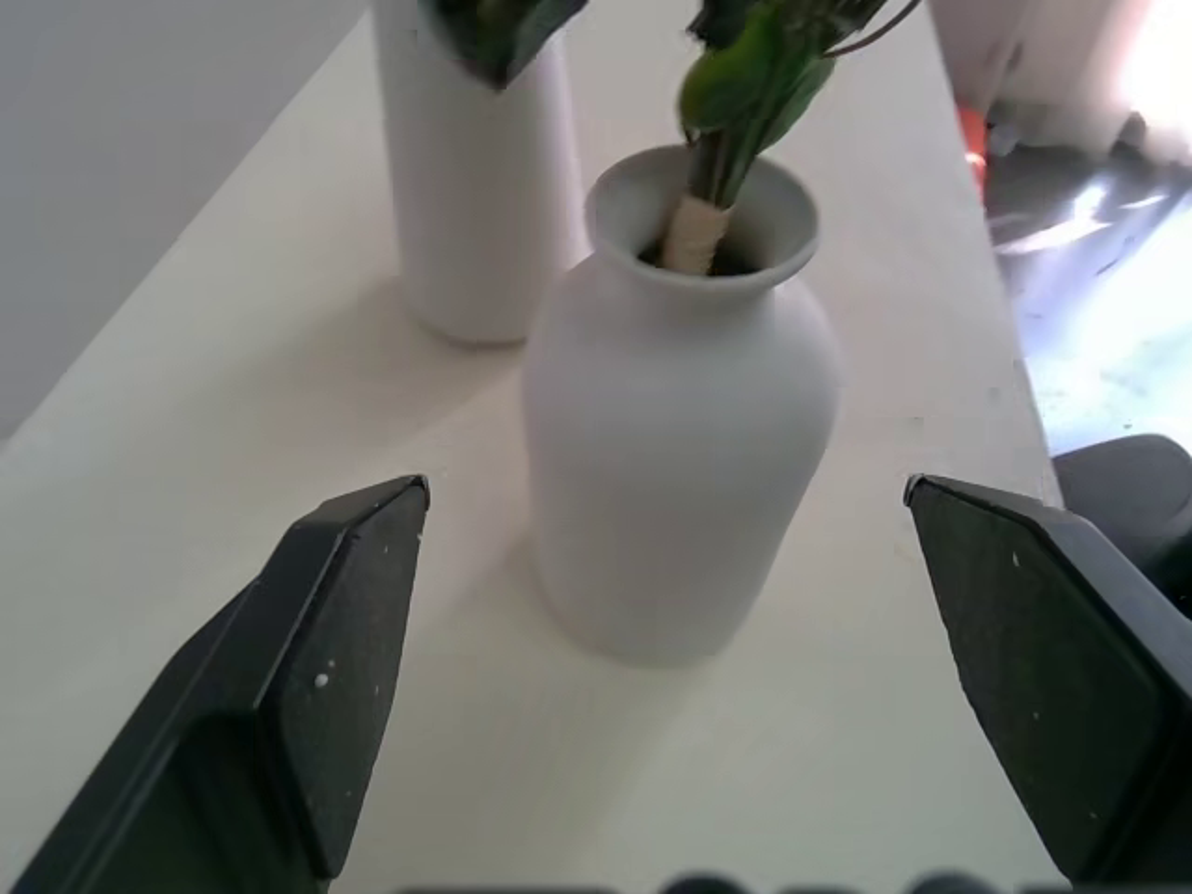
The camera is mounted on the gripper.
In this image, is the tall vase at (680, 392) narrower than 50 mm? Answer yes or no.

no

